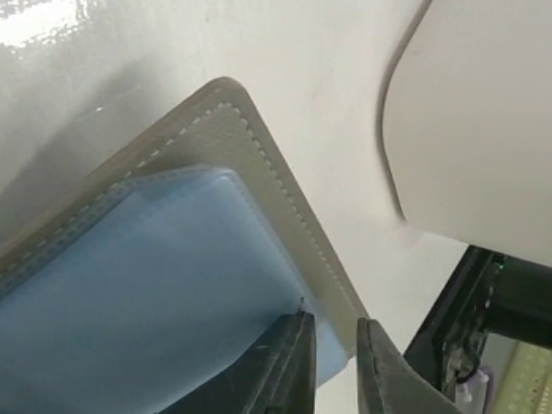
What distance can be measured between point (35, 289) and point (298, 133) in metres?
0.109

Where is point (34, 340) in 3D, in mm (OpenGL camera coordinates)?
(-42, -23, -111)

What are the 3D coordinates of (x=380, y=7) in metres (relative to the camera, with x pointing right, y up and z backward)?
(0.038, 0.072, -0.227)

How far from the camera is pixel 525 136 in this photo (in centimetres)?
20.8

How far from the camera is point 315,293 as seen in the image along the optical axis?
14.5cm

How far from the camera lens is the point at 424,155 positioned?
0.240 m

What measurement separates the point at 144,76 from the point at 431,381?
0.328m

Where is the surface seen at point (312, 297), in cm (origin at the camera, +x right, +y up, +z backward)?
(0.9, -2.1, -14.3)

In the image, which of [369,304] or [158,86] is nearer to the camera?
[158,86]

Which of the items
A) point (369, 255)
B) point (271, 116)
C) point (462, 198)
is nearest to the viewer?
point (271, 116)

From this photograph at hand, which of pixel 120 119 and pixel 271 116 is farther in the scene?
pixel 271 116

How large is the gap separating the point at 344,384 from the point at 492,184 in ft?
0.384

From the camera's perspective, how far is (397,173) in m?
0.259

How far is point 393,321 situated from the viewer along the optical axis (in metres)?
0.319

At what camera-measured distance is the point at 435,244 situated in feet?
1.160

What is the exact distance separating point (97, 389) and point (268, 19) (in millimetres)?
105

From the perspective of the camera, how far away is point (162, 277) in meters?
0.118

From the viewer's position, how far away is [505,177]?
22.0 centimetres

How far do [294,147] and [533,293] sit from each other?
305mm

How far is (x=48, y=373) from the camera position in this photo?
0.115m

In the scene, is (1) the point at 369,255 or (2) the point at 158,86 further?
(1) the point at 369,255

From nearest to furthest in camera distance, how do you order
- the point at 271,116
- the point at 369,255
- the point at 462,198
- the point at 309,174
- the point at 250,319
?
the point at 250,319 < the point at 271,116 < the point at 309,174 < the point at 462,198 < the point at 369,255
